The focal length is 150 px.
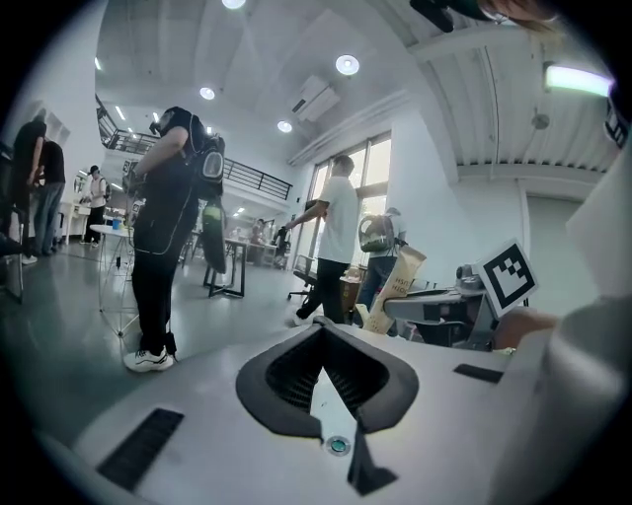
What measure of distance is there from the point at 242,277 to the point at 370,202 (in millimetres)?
3193

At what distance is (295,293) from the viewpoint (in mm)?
2332

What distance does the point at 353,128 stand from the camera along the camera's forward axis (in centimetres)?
357.1

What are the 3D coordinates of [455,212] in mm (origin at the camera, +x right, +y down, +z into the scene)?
(2063, -584, 1750)

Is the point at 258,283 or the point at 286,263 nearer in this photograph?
the point at 258,283

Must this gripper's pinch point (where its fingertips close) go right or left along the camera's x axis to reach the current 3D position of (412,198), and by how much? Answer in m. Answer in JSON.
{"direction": "right", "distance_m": 1.653}

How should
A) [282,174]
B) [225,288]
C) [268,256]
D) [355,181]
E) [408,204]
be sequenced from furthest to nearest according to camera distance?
[282,174], [268,256], [355,181], [408,204], [225,288]

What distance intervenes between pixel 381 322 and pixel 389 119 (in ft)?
15.146

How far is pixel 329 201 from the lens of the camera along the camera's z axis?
1.136m

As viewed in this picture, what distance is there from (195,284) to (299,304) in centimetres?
155.1

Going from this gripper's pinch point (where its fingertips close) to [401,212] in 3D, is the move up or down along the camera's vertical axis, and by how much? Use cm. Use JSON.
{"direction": "up", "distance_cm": 75.6}

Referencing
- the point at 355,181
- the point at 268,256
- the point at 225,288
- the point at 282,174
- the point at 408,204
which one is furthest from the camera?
the point at 282,174

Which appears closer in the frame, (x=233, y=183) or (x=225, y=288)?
(x=225, y=288)

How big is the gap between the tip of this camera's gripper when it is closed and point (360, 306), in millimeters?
441

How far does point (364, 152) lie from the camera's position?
381.7 cm

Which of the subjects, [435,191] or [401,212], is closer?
[435,191]

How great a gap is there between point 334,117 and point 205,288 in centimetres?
543.4

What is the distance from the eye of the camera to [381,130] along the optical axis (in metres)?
3.235

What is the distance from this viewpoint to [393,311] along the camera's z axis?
0.199 meters

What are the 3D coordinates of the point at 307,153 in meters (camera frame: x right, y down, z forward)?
(-0.451, -3.839, 5.221)

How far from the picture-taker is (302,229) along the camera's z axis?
5550 millimetres

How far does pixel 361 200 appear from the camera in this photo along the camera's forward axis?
365.6 cm

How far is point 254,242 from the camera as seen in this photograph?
4935 mm

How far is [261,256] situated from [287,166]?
4.197 meters

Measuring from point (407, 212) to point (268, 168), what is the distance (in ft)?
18.158

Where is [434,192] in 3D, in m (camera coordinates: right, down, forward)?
(1.926, -0.972, 2.021)

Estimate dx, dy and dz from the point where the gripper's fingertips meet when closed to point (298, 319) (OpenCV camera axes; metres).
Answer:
(-0.247, 0.748, 1.542)
